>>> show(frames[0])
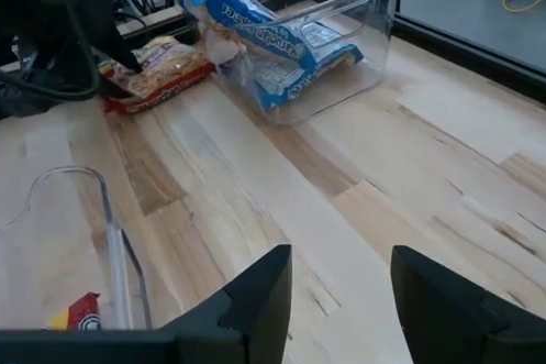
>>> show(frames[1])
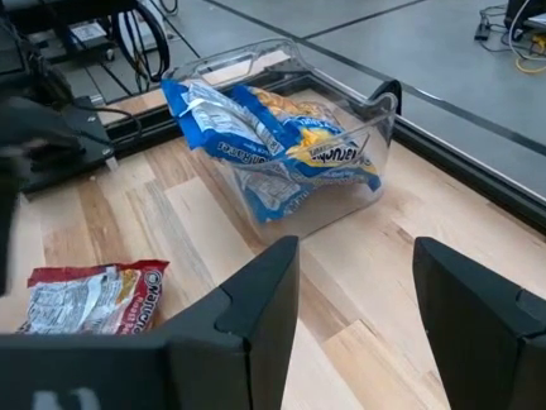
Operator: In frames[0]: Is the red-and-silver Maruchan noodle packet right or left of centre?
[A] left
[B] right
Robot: [A]
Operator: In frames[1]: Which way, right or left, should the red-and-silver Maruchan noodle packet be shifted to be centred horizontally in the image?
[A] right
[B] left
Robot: [A]
